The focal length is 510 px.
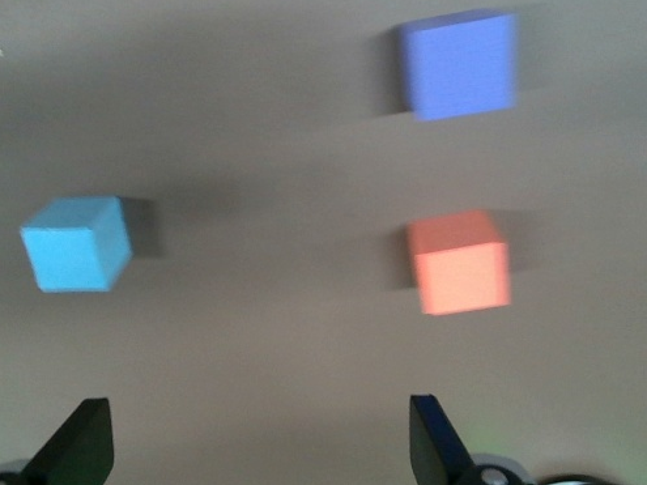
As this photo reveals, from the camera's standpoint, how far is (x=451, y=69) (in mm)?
331

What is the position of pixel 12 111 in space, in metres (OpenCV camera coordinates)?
(-0.260, -0.109, 0.401)

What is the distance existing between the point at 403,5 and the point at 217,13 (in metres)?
0.137

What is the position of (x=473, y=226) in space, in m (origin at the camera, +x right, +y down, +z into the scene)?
(0.124, -0.013, 0.425)

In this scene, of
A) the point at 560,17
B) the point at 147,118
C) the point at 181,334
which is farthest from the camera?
the point at 181,334

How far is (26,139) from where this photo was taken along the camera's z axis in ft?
1.359

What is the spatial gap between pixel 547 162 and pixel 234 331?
0.330m

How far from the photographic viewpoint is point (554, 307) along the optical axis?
49.9cm

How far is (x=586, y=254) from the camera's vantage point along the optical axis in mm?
470

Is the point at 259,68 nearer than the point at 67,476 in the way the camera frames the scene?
No

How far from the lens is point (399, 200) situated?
1.455 feet

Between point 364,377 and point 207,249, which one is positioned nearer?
point 207,249

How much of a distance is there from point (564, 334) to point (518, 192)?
0.553 ft

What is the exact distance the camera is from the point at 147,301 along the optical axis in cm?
49.8

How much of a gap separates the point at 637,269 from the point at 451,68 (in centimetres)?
28.7

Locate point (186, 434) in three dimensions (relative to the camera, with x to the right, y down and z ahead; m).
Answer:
(-0.161, 0.224, 0.591)

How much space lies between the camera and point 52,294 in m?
0.493

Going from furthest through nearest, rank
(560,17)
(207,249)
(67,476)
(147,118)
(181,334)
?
(181,334) > (207,249) > (147,118) > (560,17) > (67,476)

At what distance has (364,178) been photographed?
1.420 feet

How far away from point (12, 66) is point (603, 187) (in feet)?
1.634

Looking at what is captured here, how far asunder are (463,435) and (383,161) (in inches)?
13.60

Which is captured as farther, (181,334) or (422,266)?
(181,334)

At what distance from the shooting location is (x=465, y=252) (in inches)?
15.84
